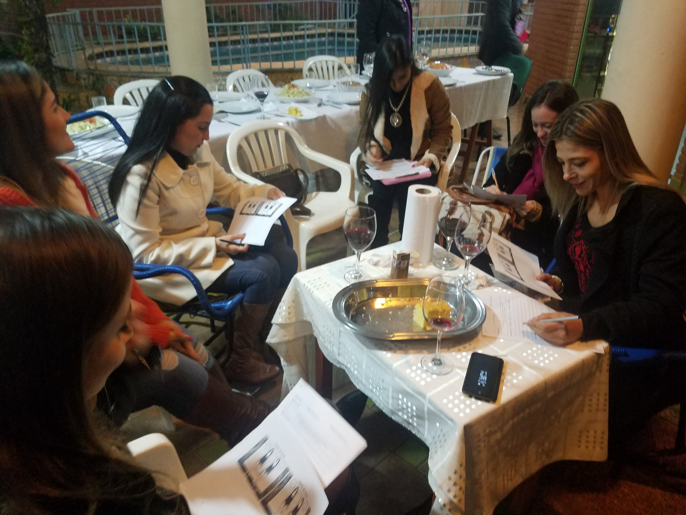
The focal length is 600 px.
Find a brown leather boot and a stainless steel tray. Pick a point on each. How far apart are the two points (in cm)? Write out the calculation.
Brown leather boot: at (227, 412), depth ≈ 159.2 cm
Stainless steel tray: at (397, 309), depth ≈ 151.1 cm
Gap in the image plane ≈ 52.4 cm
Depth gap = 159.2 − 151.1 = 8.1 cm
Total distance = √(gap in the image plane² + depth gap²) = √(52.4² + 8.1²) = 53.0 cm
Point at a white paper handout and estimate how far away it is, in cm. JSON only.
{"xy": [517, 264], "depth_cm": 161.8}
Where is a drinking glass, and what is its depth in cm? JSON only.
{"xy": [442, 317], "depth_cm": 133.9}
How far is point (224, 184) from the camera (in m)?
2.26
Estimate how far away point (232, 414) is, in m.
1.60
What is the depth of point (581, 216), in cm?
171.9
